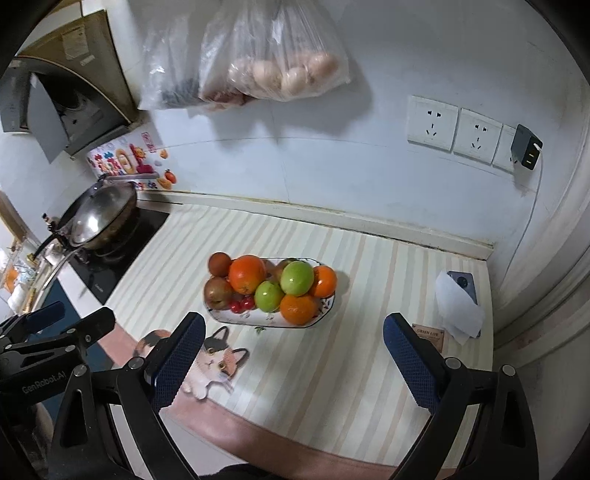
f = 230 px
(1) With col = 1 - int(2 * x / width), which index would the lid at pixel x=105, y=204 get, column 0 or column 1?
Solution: column 1
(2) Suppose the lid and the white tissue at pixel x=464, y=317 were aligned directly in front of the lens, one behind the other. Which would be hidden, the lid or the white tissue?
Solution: the lid
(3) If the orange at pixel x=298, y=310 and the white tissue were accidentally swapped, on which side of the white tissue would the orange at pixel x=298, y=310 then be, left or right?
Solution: right
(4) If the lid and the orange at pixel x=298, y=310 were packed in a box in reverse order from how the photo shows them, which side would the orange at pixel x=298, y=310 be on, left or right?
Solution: left
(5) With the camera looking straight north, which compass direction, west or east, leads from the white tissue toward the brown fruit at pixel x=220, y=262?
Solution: west
